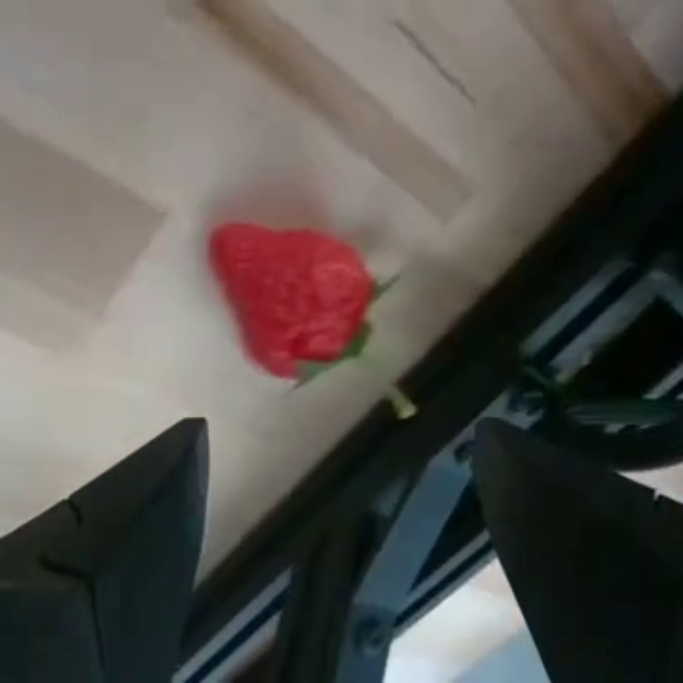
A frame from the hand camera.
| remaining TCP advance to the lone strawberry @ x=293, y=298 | 2.1 cm. |
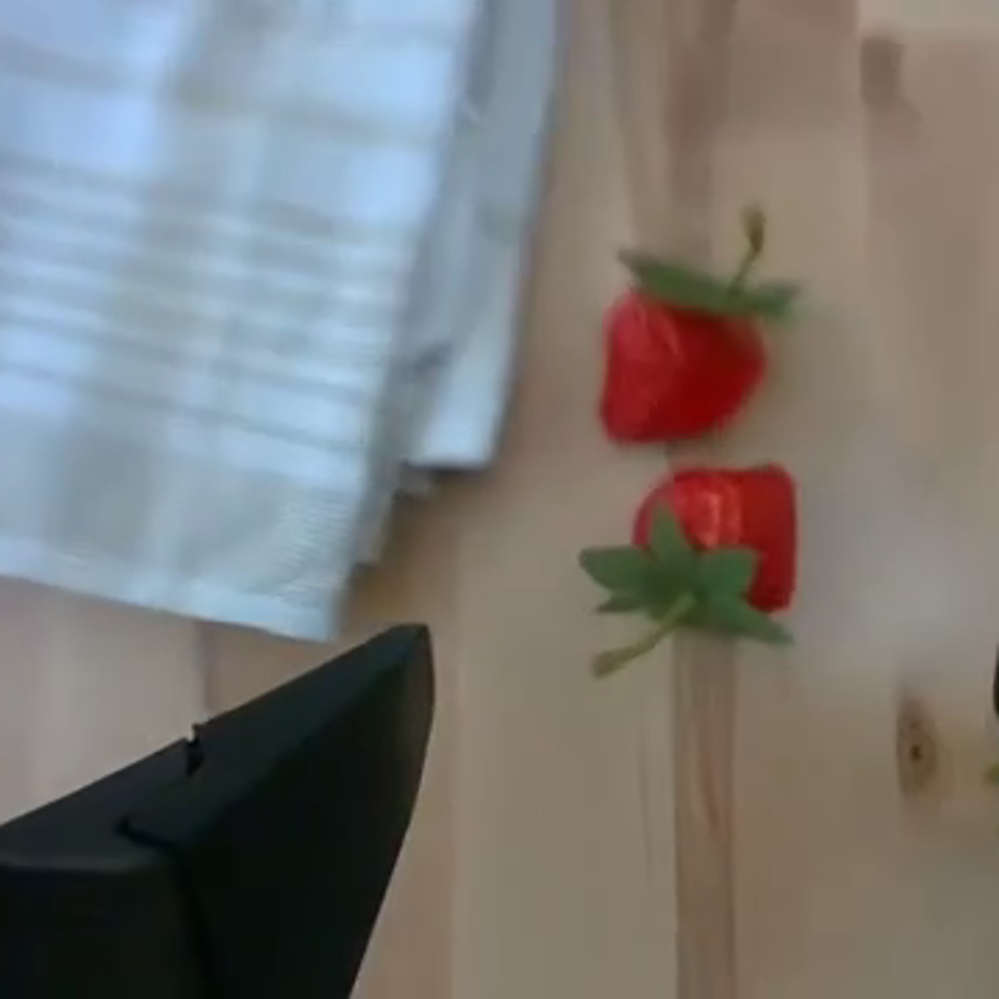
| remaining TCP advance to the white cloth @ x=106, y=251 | 11.3 cm. |
